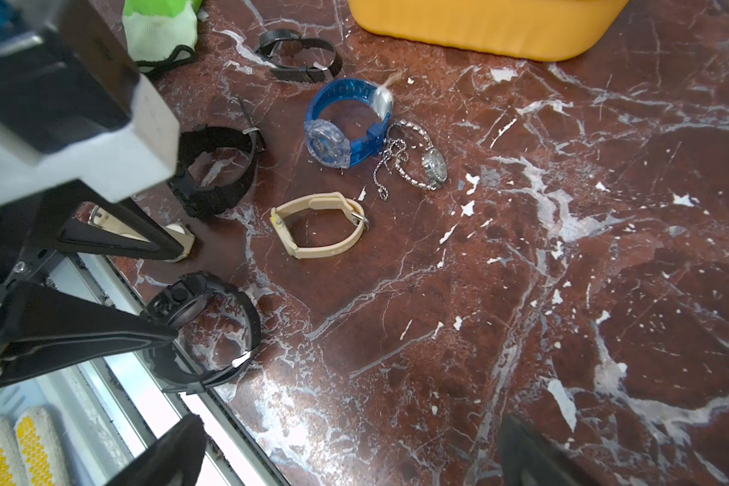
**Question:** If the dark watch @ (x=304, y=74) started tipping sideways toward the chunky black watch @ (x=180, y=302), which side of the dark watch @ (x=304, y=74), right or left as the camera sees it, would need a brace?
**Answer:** Left

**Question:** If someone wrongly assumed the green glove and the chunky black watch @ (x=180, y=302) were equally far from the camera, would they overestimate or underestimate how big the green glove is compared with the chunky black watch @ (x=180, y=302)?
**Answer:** Underestimate

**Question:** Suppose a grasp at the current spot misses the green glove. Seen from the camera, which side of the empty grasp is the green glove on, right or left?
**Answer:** Left

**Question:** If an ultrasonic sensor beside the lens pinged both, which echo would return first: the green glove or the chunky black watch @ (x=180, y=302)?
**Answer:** The chunky black watch

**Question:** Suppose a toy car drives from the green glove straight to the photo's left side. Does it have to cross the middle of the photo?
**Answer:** No

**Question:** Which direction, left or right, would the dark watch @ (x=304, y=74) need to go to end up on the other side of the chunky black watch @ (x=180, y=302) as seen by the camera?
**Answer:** Left

